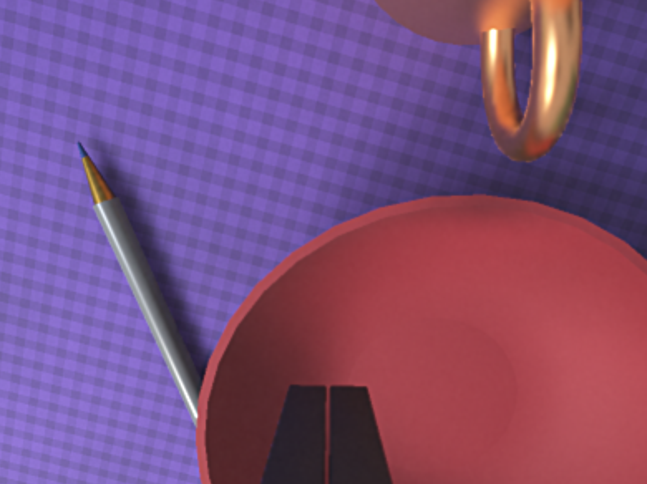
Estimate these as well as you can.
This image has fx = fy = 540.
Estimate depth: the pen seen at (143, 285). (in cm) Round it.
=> approximately 20 centimeters
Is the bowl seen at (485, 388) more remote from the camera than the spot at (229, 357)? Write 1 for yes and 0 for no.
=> 1
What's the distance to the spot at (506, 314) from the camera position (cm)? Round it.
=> approximately 20 centimeters
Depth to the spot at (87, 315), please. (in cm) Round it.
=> approximately 21 centimeters
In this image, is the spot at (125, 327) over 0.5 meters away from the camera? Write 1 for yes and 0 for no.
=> 0
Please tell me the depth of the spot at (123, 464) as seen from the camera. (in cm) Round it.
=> approximately 22 centimeters
